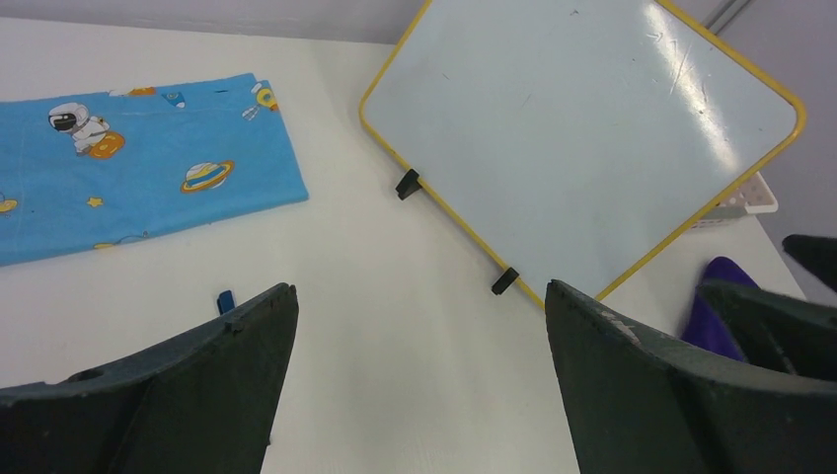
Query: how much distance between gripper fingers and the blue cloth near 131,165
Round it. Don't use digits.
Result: sixteen inches
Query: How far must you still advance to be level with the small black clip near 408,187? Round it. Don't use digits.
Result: eleven inches
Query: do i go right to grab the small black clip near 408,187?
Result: no
